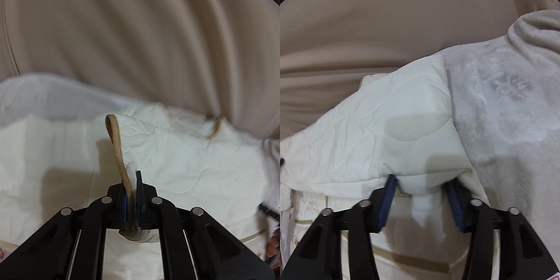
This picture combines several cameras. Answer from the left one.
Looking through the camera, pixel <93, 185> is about 17.6 centimeters away.
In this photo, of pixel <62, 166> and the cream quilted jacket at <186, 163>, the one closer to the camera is pixel <62, 166>.
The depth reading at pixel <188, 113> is 32.9 centimeters.
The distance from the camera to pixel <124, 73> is 24.2 centimeters.
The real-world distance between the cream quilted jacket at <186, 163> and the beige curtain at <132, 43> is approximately 23.0 centimeters.
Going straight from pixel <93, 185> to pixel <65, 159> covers 6.1 centimeters.
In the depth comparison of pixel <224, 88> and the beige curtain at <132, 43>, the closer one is the beige curtain at <132, 43>.
